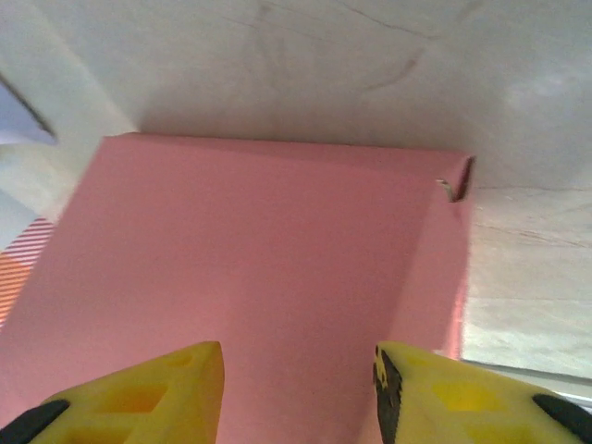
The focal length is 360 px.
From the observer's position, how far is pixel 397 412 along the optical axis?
0.242 feet

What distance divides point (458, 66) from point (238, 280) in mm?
103

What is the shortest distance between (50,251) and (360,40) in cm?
18.2

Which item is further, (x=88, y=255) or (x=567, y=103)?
(x=88, y=255)

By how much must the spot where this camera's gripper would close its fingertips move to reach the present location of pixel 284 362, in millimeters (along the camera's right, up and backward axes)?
(-4, -8, -20)

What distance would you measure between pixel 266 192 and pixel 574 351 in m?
0.203

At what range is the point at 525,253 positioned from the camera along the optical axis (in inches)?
6.44

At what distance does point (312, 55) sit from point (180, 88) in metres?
0.079

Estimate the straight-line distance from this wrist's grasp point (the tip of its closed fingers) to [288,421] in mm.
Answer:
25

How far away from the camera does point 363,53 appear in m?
0.123

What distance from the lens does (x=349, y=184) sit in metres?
0.132

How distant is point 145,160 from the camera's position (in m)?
0.189

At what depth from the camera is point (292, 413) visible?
4.10 inches

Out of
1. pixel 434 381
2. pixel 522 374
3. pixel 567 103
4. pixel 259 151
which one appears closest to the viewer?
pixel 434 381

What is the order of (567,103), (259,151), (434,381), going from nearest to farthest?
(434,381)
(567,103)
(259,151)

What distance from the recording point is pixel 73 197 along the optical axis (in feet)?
0.658

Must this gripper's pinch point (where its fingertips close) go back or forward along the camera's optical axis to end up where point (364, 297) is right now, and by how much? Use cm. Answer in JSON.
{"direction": "forward", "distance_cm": 1.9}

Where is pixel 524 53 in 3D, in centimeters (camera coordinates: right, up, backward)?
(6.5, 4.8, -10.1)

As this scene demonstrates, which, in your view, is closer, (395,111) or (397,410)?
(397,410)

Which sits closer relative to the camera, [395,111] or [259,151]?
[395,111]

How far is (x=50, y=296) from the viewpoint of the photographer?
0.174 m

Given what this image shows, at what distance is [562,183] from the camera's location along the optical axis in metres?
0.128

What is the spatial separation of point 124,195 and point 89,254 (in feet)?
0.110

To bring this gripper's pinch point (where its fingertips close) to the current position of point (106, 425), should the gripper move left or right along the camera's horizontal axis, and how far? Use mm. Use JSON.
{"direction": "left", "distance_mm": 32}

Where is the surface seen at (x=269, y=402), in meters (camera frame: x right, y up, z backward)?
(-0.007, -0.054, -0.109)

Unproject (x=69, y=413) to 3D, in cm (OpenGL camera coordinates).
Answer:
(-3.8, -3.2, -6.1)

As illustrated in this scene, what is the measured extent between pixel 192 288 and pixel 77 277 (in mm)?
70
